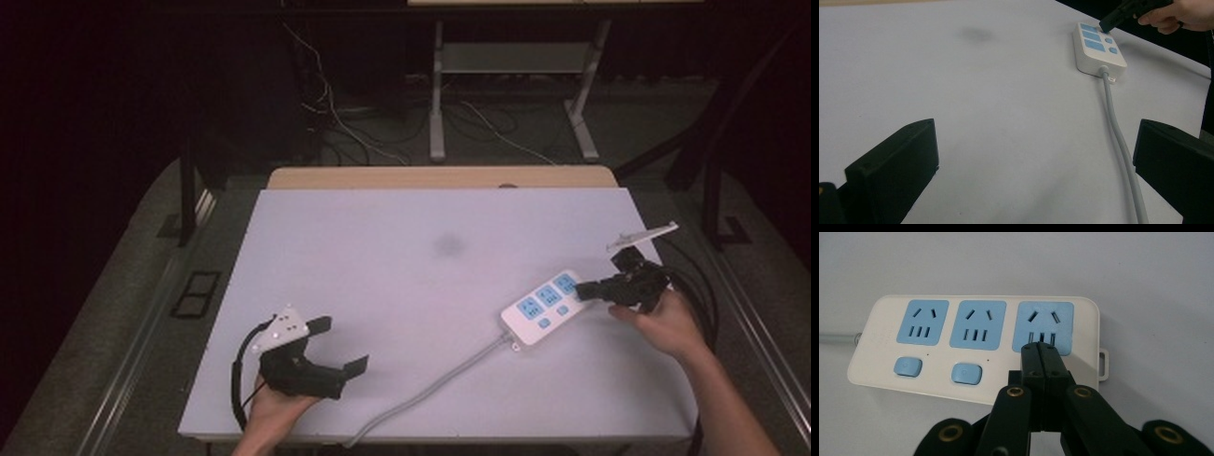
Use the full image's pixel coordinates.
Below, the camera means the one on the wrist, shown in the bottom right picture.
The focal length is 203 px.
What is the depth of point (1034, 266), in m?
0.17
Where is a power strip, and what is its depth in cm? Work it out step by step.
Pixel: (972, 346)
Opposite edges: (972, 401), (974, 296)
Apparent span = sqrt((974 - 972)^2 + (401 - 296)^2) = 105 px
True span ≈ 6.9 cm
Distance from the camera = focal length * true span / apparent span = 203 * 6.9 / 105 = 13.3 cm
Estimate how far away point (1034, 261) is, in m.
0.17
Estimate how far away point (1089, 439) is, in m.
0.05
